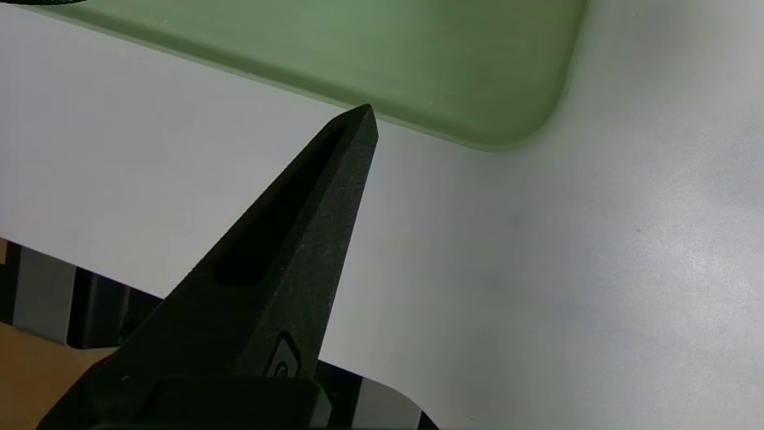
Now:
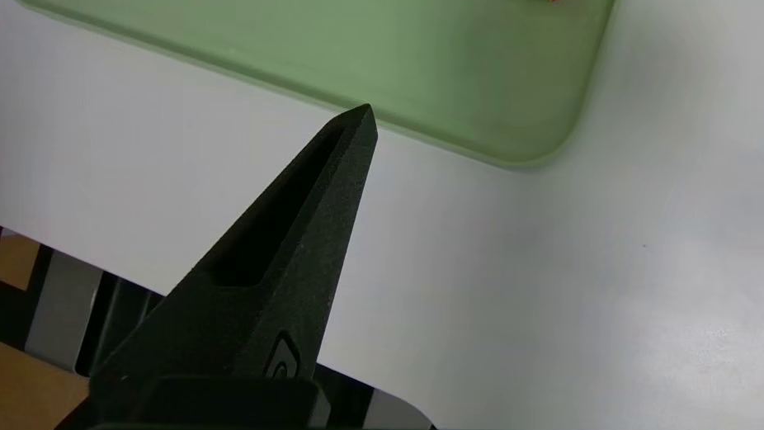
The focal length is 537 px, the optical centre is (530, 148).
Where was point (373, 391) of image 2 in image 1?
[362, 380]
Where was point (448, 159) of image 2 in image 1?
[420, 139]
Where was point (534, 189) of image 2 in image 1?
[516, 170]
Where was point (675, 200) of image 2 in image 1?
[672, 180]
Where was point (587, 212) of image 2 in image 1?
[576, 194]
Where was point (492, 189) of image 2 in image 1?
[471, 171]
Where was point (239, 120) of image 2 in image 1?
[186, 101]
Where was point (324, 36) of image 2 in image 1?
[269, 3]
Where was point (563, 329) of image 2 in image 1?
[553, 316]
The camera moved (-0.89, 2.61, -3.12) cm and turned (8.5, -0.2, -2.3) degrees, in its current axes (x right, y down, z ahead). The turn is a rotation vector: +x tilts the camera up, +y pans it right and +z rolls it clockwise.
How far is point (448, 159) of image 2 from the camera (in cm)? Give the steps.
Match in image 1: (420, 139)
Lens distortion: small
Without the rotation = (420, 139) rotated by (-8.5, 0.2, 2.3) degrees = (420, 215)
Disparity in y = 215 - 159 = 56 px
Pixels from centre = 215 - 148 = 67 px
Depth = (focal length * move down - pixels from centre * move ahead) / disparity = (537 * 2.61 - 67 * (-3.12)) / 56 = (1401.57 - (-209.04)) / 56 = 1610.61 / 56 = 28.8 cm
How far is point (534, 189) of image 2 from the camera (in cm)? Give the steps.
Match in image 1: (516, 170)
Lens distortion: small
Without the rotation = (516, 170) rotated by (-8.5, 0.2, 2.3) degrees = (515, 250)
Disparity in y = 250 - 189 = 61 px
Pixels from centre = 250 - 148 = 102 px
Depth = (focal length * move down - pixels from centre * move ahead) / disparity = (537 * 2.61 - 102 * (-3.12)) / 61 = (1401.57 - (-318.24)) / 61 = 1719.81 / 61 = 28.2 cm
